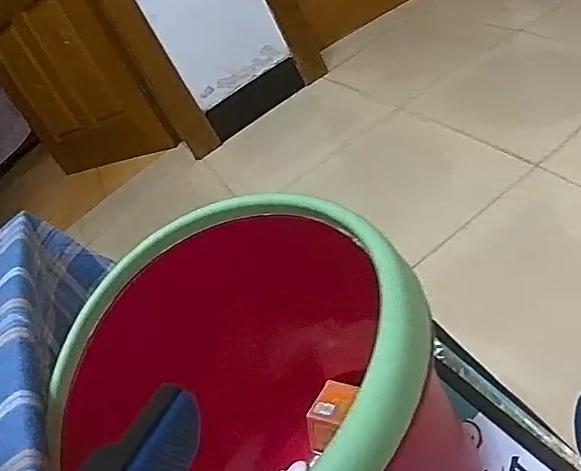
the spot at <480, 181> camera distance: 105.2 cm
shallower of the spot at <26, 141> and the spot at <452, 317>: the spot at <452, 317>
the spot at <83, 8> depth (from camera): 158.3 cm
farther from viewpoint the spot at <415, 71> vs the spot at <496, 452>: the spot at <415, 71>
